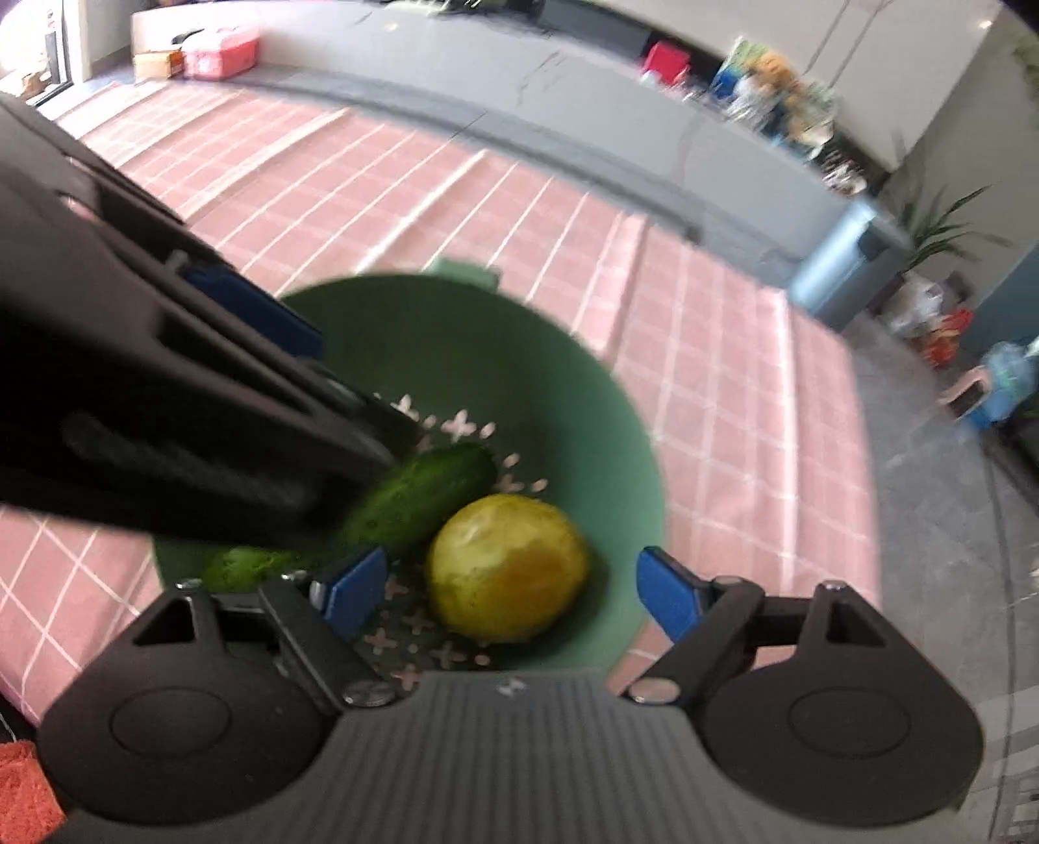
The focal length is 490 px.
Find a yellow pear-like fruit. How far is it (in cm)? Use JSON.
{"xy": [506, 563], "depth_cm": 17.5}
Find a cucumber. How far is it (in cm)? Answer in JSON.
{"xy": [434, 485], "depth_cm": 20.4}
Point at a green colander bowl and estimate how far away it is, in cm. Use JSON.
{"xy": [474, 361], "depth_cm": 24.0}
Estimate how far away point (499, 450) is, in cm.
26.2
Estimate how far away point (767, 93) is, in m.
1.11
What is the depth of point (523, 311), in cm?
21.5
